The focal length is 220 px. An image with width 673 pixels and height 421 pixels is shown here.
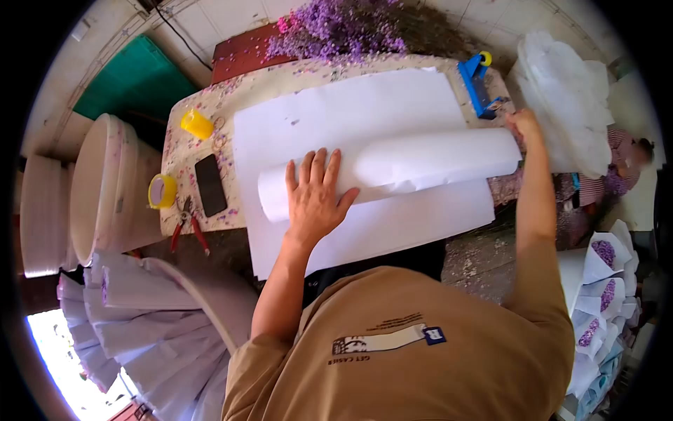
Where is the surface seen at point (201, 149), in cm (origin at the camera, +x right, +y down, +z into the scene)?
(-41.5, -20.3, 50.5)

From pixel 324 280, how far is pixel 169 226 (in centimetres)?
50.8

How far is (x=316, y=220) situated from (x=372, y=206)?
7.31 inches

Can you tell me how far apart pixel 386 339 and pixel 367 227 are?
0.965ft

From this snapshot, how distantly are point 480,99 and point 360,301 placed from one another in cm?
63.5

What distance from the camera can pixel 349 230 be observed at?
1.639 ft

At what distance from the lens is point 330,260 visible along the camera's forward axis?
48.8cm

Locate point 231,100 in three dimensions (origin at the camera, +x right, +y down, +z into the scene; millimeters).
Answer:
(-338, -357, 512)

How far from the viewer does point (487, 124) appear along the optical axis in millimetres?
500

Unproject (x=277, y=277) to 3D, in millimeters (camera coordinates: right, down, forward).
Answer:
(-114, 101, 350)

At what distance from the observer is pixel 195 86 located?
0.696m

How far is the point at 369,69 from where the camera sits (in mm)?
508

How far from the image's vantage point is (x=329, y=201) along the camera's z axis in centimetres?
36.7

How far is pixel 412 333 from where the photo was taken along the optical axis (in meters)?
0.229

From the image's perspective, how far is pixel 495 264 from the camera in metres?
1.103

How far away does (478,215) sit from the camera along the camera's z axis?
478mm
